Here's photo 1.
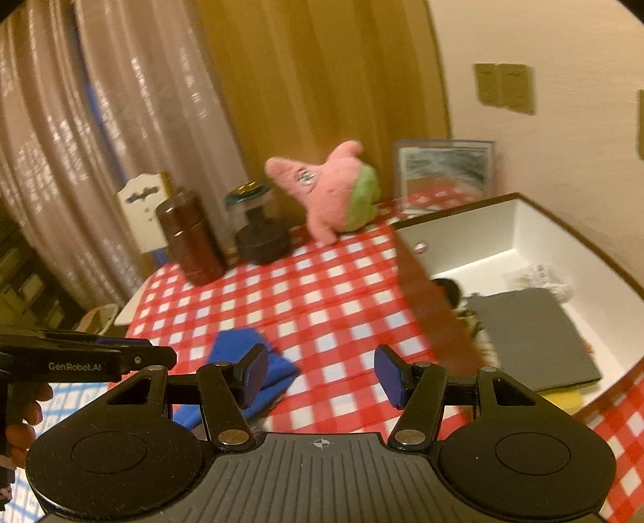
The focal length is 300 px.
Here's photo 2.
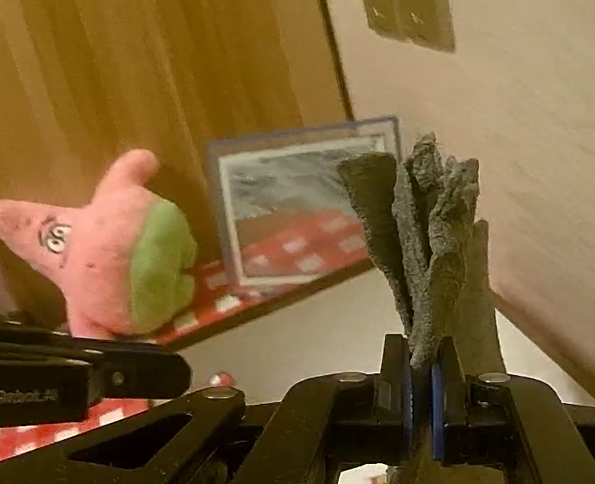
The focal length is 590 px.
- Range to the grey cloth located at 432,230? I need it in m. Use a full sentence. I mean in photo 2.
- The image puts the grey cloth located at 432,230 at a depth of 0.109 metres.
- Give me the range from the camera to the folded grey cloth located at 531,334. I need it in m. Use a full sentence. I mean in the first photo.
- The range from the camera to the folded grey cloth located at 531,334 is 0.294 metres.
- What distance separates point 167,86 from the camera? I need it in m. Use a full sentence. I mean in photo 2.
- The range from the camera to point 167,86 is 0.681 metres.
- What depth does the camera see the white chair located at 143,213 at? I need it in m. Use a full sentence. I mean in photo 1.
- The white chair located at 143,213 sits 1.301 metres from the camera.
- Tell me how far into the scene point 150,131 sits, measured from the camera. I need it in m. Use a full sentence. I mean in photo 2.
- Judging by eye, point 150,131 is 0.696 metres from the camera.
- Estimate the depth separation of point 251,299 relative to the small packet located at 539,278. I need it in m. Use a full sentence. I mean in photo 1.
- The additional distance from the camera to point 251,299, beyond the small packet located at 539,278, is 0.193 metres.
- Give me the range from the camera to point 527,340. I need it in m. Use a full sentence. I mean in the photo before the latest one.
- The depth at point 527,340 is 0.291 metres.
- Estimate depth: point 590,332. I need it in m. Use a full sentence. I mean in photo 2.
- The estimated depth of point 590,332 from the camera is 0.394 metres.
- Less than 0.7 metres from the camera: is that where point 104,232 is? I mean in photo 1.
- nope
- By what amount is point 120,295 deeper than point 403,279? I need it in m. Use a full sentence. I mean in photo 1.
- The range offset of point 120,295 beyond point 403,279 is 1.260 metres.
